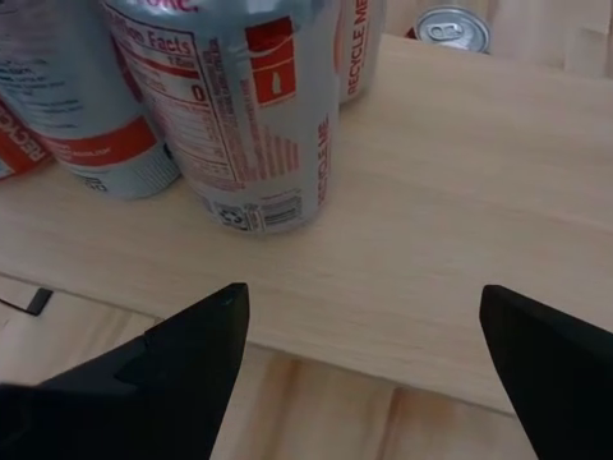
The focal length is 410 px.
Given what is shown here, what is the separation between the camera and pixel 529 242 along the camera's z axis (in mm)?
186

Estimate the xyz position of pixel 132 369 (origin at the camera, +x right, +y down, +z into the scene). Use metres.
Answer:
(-0.026, 0.021, 0.062)

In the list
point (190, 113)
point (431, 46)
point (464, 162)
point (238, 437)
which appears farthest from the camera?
point (238, 437)

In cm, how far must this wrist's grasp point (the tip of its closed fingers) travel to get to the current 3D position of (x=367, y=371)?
6.6

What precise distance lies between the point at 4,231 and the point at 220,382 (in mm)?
164

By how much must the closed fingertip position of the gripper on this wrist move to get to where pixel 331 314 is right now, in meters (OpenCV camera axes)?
(-0.006, 0.016, 0.066)

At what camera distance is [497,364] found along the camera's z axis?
0.313 feet

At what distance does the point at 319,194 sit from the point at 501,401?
11.0 cm

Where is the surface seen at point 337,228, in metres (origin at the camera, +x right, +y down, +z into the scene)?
(0.015, -0.001, 0.192)

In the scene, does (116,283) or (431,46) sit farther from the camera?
(431,46)

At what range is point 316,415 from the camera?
11.43 inches

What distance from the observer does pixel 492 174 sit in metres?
0.20

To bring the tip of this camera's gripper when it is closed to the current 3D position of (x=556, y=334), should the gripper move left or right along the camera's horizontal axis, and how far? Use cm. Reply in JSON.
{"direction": "right", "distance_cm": 3.0}

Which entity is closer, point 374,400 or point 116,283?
point 116,283

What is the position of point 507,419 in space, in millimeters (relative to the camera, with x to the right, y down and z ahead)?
(143, 135, 283)

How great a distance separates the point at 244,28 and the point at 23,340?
1.077ft

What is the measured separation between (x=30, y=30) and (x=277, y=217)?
96 mm

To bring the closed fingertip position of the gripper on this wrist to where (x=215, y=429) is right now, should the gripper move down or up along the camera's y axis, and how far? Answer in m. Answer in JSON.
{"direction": "down", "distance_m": 0.021}

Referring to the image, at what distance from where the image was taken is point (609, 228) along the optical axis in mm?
188

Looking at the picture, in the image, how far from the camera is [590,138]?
0.21 m

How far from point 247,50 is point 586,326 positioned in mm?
93

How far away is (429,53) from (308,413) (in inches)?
9.86

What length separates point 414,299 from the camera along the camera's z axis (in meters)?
0.18

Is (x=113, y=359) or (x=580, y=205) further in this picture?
(x=580, y=205)

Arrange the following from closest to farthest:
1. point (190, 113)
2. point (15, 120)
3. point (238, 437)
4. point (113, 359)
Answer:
point (113, 359) → point (190, 113) → point (15, 120) → point (238, 437)

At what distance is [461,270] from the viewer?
181mm

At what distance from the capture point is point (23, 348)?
318 millimetres
